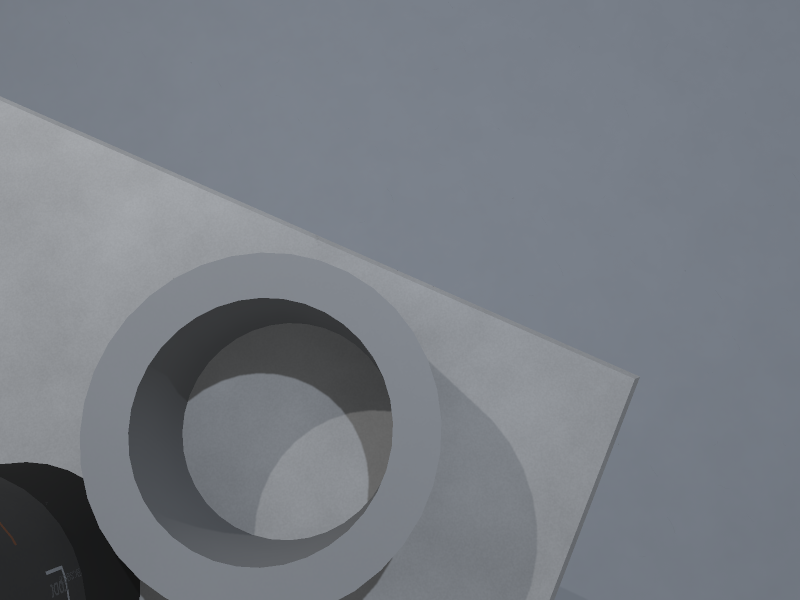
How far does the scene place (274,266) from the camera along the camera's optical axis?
0.666ft

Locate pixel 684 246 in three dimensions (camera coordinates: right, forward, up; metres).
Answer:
(0.378, 0.899, 0.071)

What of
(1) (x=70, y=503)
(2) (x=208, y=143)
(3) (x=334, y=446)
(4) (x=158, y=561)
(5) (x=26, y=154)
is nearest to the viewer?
(4) (x=158, y=561)

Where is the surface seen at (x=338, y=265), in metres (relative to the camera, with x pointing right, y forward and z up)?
(-0.023, 0.252, 0.013)

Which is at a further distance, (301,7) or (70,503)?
(301,7)

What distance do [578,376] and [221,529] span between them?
13.4 cm

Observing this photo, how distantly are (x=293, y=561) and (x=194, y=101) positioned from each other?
872 mm

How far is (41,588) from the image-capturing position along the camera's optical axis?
0.569ft

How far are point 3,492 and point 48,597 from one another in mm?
33

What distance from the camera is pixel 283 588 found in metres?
0.19

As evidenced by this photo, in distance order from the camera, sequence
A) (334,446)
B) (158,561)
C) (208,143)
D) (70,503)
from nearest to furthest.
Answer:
(158,561) → (70,503) → (334,446) → (208,143)

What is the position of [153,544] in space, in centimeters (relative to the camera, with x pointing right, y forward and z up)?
(-6.9, 18.8, -6.8)

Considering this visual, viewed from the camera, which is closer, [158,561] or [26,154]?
[158,561]

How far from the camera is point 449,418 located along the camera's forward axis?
0.792ft

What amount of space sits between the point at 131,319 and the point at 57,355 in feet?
0.22

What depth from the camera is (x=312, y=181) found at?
0.92m

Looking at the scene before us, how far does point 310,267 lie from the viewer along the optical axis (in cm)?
20.3

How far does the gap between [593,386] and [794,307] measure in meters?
0.78

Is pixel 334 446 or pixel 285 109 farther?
pixel 285 109

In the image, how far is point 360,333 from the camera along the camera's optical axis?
0.653ft

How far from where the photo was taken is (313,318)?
229 millimetres

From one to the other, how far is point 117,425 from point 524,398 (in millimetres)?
135

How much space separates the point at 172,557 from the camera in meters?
0.19
